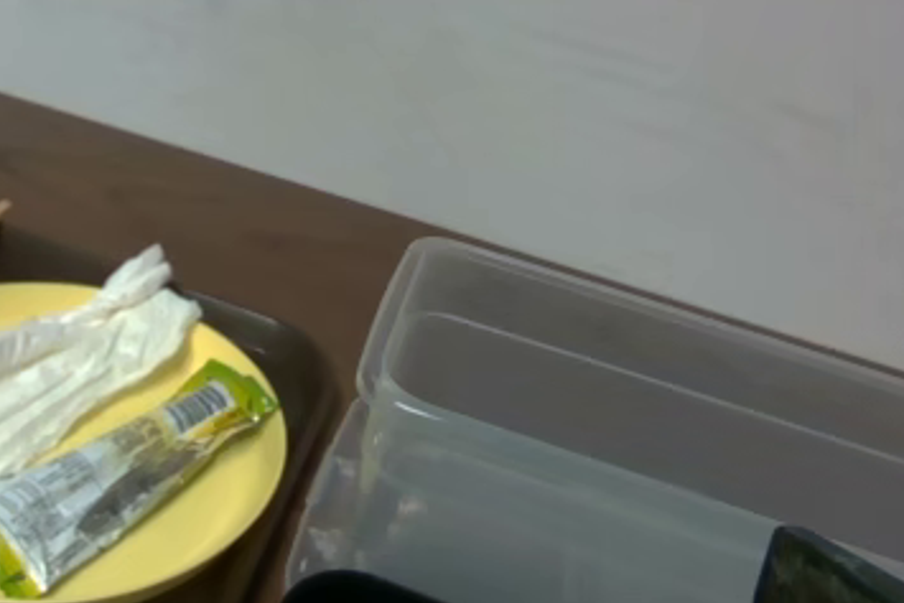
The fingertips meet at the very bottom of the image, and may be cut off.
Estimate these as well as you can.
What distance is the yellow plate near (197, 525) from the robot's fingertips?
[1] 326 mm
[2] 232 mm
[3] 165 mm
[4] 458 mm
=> 2
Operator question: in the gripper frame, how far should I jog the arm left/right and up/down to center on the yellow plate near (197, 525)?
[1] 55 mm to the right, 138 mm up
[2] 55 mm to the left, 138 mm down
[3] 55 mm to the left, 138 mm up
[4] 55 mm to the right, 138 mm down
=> 2
